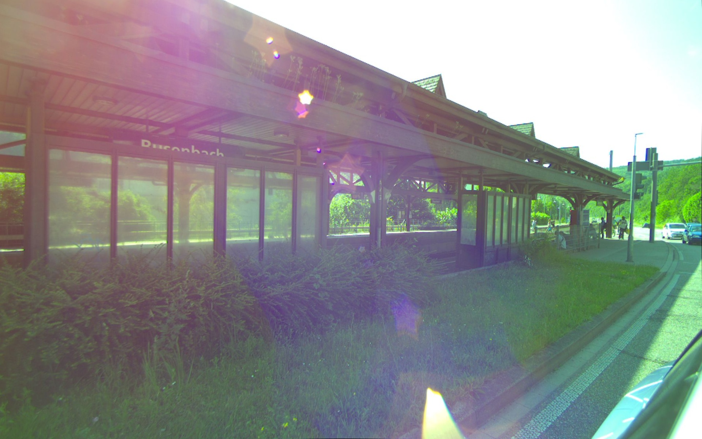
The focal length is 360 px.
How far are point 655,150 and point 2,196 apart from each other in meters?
38.3

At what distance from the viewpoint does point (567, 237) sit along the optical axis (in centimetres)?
1567

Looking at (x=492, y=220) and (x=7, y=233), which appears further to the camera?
(x=7, y=233)

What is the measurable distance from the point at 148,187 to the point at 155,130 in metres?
2.41

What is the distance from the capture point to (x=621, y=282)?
24.6 ft

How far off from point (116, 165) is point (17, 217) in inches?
751

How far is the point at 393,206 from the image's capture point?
40.9 m

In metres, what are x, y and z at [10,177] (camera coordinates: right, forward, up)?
(-15.27, 16.50, 1.66)

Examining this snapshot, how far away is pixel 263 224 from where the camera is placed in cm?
534

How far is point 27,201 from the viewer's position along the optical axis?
16.3m

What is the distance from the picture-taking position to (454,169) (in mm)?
11410

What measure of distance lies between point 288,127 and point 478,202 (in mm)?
6983

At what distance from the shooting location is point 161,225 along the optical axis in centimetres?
442

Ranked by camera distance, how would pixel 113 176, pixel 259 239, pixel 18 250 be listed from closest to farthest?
pixel 113 176, pixel 259 239, pixel 18 250

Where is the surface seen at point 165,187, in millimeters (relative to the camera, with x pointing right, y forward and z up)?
(-2197, 4403, 319)

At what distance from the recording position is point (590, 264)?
35.8 ft

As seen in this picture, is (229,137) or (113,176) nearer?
(113,176)

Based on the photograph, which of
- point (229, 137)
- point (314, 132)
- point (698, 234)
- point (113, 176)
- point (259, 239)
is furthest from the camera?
point (698, 234)

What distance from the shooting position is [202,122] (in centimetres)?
550

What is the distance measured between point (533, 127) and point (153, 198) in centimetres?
2138

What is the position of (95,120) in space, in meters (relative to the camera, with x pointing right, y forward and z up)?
(-3.86, 5.59, 1.40)

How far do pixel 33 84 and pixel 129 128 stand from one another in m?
1.49
